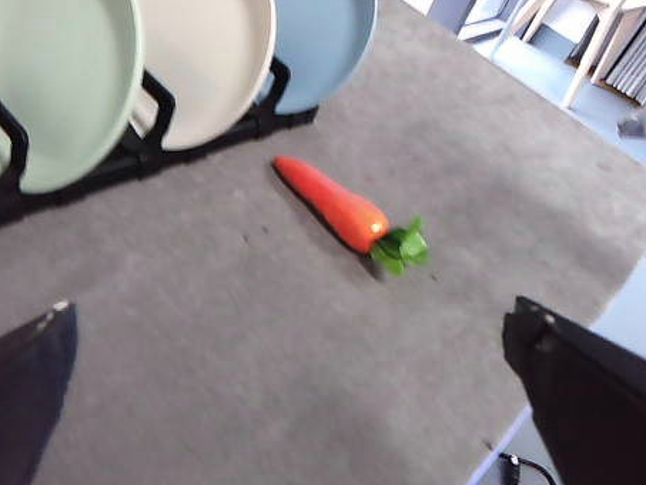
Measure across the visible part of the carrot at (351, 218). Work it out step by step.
Real span ≈ 14.1 cm
Edges: (292, 189), (427, 255)
Span in pixels = √((427 - 292)² + (255 - 189)²) = 150 px
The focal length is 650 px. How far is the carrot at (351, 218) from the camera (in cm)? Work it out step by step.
Distance from the camera = focal length · real span / span in pixels = 650 · 14.1 / 150 = 61.1 cm
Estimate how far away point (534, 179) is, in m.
0.804
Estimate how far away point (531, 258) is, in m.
0.680
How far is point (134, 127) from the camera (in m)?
0.587
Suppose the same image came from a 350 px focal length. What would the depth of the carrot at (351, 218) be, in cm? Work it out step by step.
Distance from the camera = focal length · real span / span in pixels = 350 · 14.1 / 150 = 32.9 cm
